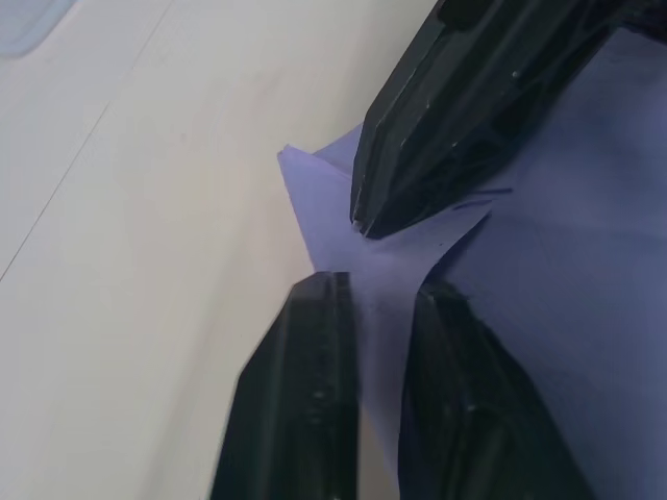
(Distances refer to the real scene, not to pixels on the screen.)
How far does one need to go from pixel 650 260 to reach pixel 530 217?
0.080ft

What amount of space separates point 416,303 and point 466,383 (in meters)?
0.022

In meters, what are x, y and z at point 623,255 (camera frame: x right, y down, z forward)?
(0.060, 0.001, 0.085)

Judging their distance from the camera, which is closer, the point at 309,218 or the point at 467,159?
the point at 467,159

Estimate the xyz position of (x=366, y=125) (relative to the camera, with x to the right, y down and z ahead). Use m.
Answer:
(0.007, -0.027, 0.090)

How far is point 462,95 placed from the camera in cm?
7.4

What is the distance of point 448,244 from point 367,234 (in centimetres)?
2.1

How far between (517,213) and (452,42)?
0.042 m

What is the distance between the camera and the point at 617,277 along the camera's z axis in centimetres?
8.3

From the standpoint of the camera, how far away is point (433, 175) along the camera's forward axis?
0.272ft

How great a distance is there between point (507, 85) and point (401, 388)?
2.37 inches

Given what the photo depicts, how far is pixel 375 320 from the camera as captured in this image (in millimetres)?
94

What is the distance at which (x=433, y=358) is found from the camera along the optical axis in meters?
0.070

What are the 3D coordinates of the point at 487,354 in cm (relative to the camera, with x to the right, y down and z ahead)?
(2.5, 1.7, 6.6)

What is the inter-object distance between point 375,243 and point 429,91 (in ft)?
0.127

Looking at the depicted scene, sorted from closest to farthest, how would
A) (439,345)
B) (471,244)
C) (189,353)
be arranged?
1. (439,345)
2. (471,244)
3. (189,353)

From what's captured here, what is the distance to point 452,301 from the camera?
76 mm

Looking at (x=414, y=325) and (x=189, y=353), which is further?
(x=189, y=353)

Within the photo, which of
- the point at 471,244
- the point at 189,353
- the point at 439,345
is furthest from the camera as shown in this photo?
the point at 189,353

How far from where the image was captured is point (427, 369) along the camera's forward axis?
0.237ft

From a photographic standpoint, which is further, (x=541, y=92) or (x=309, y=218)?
(x=309, y=218)

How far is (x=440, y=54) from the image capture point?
0.247 ft

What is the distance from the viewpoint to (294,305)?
74 millimetres
